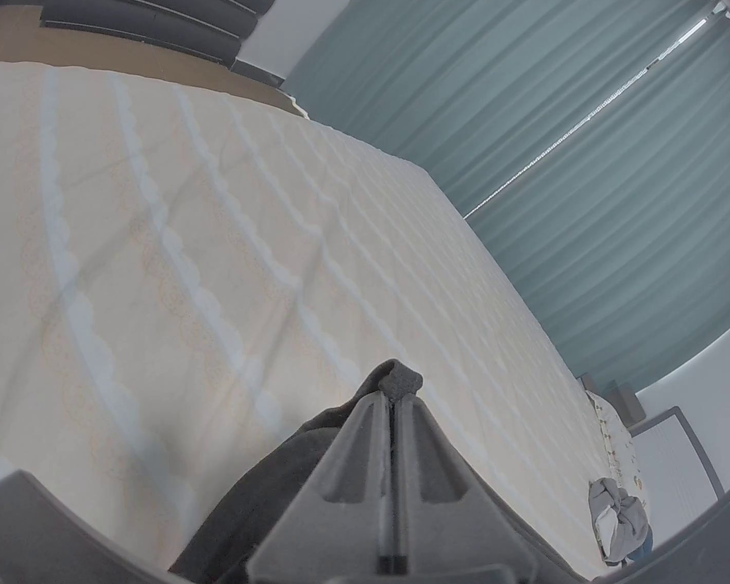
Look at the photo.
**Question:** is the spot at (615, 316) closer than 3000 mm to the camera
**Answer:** Yes.

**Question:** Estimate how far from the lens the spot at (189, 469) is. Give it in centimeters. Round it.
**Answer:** 12 cm.

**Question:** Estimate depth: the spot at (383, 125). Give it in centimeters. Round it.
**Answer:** 147 cm.

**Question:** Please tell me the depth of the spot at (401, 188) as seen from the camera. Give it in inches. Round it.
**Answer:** 27 in.

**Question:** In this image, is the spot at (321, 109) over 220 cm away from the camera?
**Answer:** No.

